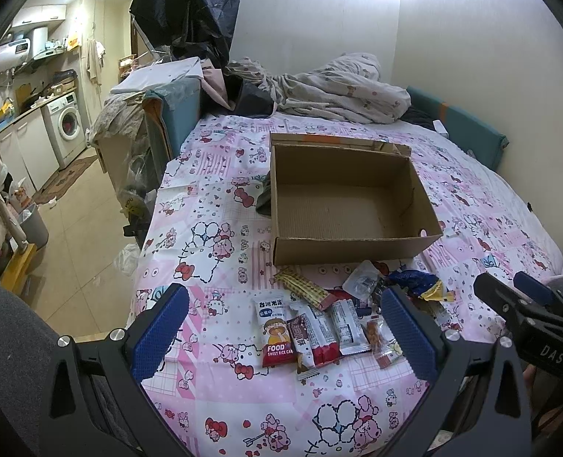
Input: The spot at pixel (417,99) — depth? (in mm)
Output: 1159 millimetres.
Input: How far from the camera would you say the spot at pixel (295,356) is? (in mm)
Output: 239 millimetres.
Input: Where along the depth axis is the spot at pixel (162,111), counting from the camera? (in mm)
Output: 462 millimetres.
